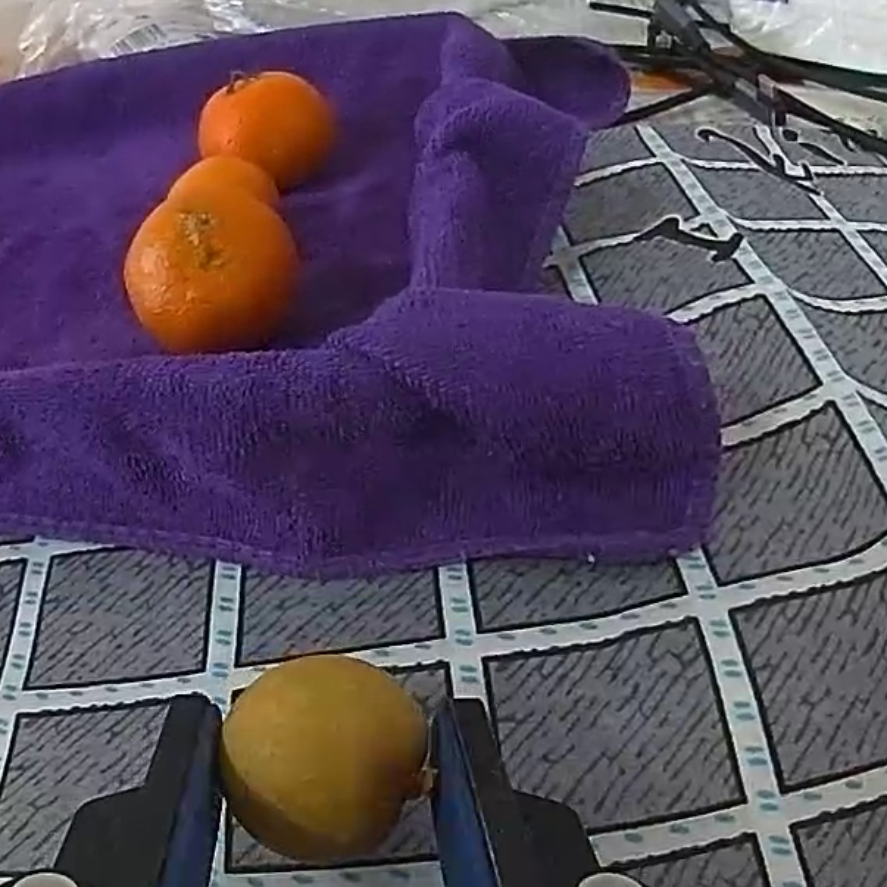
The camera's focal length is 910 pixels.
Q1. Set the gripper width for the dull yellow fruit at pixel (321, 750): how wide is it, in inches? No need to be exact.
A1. Somewhere near 1 inch.

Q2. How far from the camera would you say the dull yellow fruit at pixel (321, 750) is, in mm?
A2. 106 millimeters or so.

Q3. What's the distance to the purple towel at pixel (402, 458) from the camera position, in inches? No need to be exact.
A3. I'd estimate 6 inches.

